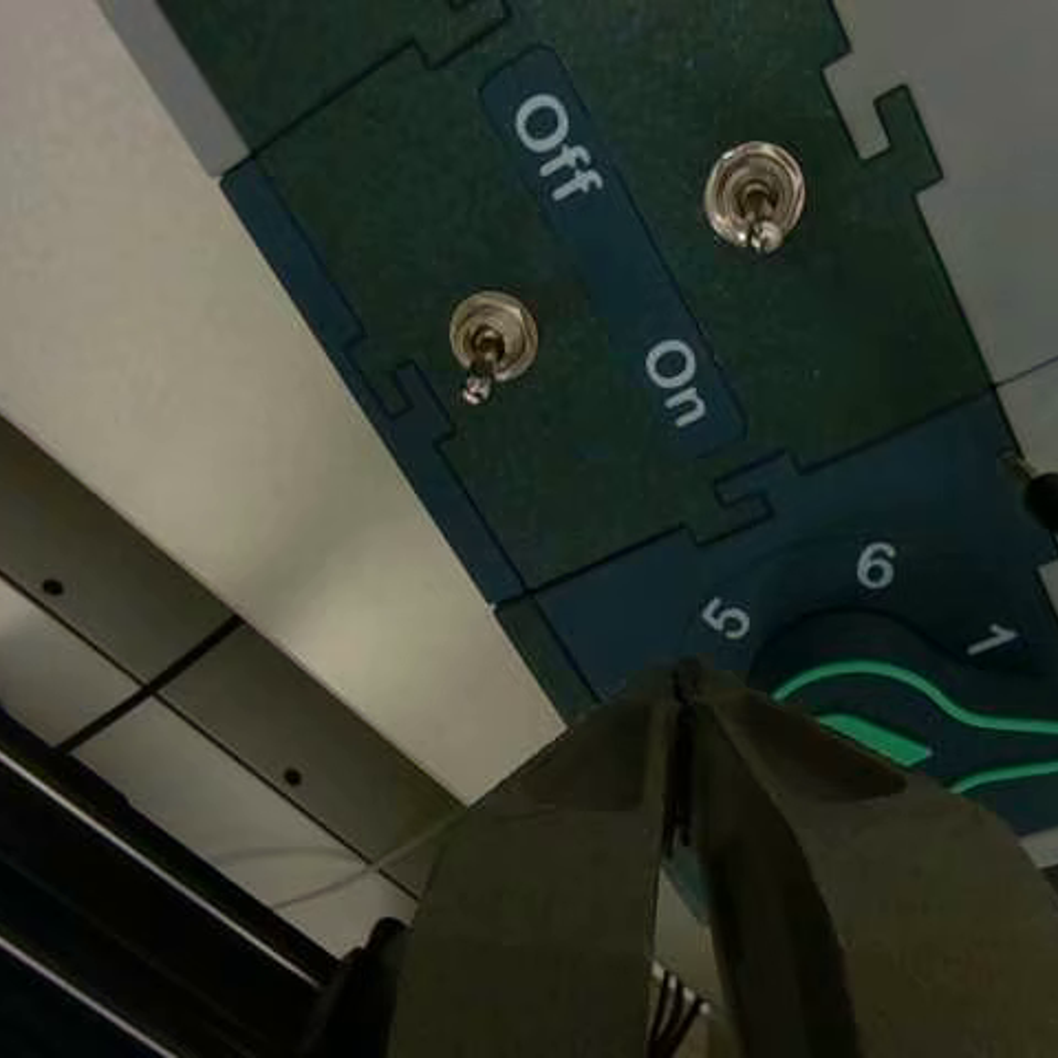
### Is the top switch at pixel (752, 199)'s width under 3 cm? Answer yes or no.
Yes.

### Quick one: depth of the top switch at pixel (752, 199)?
Approximately 16.0 cm.

